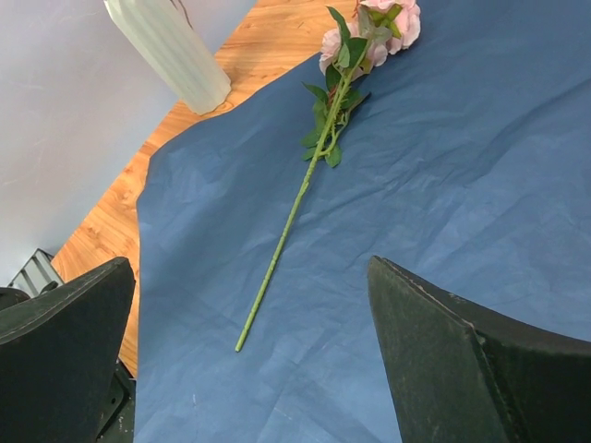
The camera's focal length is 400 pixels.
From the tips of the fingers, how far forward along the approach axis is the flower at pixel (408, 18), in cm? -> 38.5 cm
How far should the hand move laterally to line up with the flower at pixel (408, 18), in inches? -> 7.3 in right
